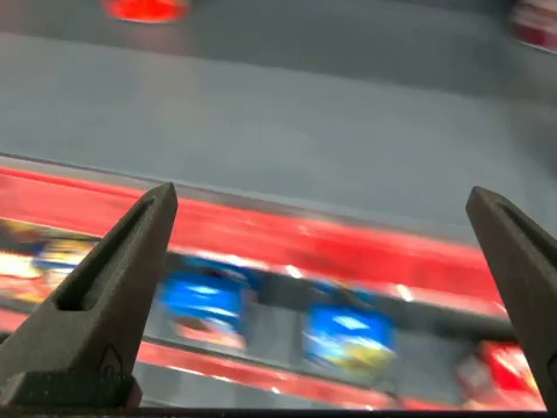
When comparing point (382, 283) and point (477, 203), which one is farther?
point (382, 283)

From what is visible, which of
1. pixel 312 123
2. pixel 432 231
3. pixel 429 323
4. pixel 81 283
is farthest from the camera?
pixel 429 323

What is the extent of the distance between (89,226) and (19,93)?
12.8cm

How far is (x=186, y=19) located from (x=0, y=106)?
0.171m

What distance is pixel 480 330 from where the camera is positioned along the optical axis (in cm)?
53.0

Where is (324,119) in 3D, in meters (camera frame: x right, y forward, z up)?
(0.036, 0.295, 0.070)

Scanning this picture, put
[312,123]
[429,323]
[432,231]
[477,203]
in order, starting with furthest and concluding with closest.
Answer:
[429,323], [312,123], [432,231], [477,203]

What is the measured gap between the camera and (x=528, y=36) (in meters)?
0.351

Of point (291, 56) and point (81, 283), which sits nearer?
point (81, 283)

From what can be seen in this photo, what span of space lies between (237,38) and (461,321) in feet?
1.560

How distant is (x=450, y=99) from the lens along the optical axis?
0.309 m

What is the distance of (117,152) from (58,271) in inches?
10.83

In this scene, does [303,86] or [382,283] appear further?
[303,86]

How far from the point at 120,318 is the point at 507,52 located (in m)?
0.393

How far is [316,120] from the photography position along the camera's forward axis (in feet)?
0.966

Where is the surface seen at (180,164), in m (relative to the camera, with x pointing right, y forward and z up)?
(-0.067, 0.267, 0.031)

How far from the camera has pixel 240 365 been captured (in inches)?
19.85

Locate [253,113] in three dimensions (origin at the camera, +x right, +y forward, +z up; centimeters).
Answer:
(-1.9, 29.7, 7.4)

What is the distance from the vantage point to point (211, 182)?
0.848ft

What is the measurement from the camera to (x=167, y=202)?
11.7 centimetres

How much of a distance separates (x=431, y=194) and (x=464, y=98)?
11.2 cm

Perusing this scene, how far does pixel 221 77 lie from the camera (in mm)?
319

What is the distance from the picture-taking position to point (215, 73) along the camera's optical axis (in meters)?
0.321
